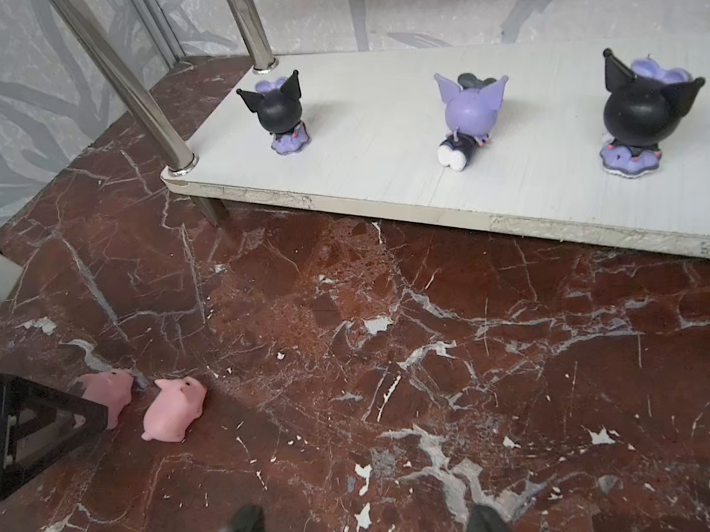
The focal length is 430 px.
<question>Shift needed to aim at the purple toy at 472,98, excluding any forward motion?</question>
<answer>The in-plane displacement between the gripper axis and the purple toy at 472,98 amounts to 7.2 cm right and 5.8 cm up.</answer>
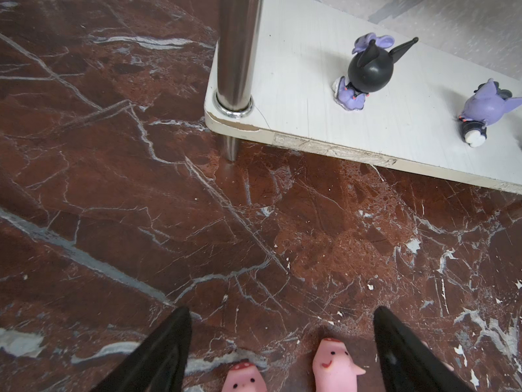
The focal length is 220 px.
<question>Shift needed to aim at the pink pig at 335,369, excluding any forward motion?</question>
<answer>The in-plane displacement between the gripper axis and the pink pig at 335,369 amounts to 3.6 cm right and 8.5 cm down.</answer>
